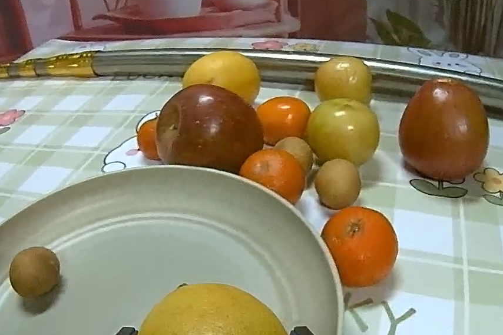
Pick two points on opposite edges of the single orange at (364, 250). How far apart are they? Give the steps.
True span ≈ 3.9 cm
Edge pixels: (346, 207), (379, 282)
Span in pixels = √((379 − 346)² + (282 − 207)²) = 82 px
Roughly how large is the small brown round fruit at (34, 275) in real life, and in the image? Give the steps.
True span ≈ 2.7 cm
Edge pixels: (34, 246), (34, 299)
Span in pixels = 299 − 246 = 53 px
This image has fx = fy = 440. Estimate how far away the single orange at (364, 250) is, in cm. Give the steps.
Depth = focal length × true span ÷ span in pixels = 440 × 3.9 ÷ 82 = 20.9 cm
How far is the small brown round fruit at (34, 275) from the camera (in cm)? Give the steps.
Depth = focal length × true span ÷ span in pixels = 440 × 2.7 ÷ 53 = 22.4 cm
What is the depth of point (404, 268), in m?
0.21
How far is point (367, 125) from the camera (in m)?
0.26
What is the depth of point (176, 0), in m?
0.70
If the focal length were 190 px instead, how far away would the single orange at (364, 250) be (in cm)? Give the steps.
Depth = focal length × true span ÷ span in pixels = 190 × 3.9 ÷ 82 = 9.0 cm
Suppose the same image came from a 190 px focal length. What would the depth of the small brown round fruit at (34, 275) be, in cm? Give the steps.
Depth = focal length × true span ÷ span in pixels = 190 × 2.7 ÷ 53 = 9.7 cm
